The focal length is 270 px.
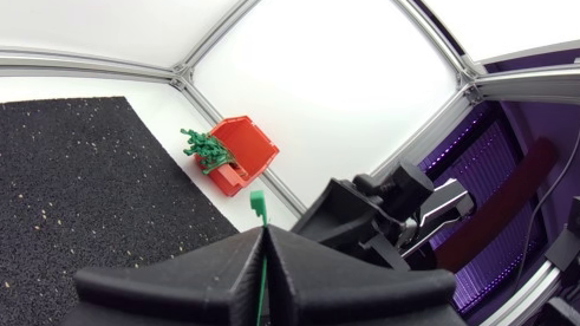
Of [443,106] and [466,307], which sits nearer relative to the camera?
[443,106]

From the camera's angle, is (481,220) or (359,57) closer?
(359,57)

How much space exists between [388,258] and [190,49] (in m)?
0.857

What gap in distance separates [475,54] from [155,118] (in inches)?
37.23

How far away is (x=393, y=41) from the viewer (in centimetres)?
76.8

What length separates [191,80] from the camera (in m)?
0.857

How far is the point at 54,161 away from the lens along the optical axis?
9.94 inches

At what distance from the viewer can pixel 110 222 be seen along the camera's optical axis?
11.11 inches

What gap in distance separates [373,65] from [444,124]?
0.997 feet

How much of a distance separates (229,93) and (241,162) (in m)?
0.256

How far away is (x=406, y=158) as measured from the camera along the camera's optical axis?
0.811 m

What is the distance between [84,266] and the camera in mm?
209

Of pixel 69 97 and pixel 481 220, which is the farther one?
pixel 481 220

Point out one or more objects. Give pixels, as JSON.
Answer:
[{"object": "tie", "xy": [259, 206]}]

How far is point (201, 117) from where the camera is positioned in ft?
2.730

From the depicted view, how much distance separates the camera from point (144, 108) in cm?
56.9

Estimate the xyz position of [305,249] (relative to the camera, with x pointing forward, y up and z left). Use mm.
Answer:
(73, -24, -5)

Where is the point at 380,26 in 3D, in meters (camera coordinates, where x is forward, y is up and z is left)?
(0.762, 0.442, -0.307)
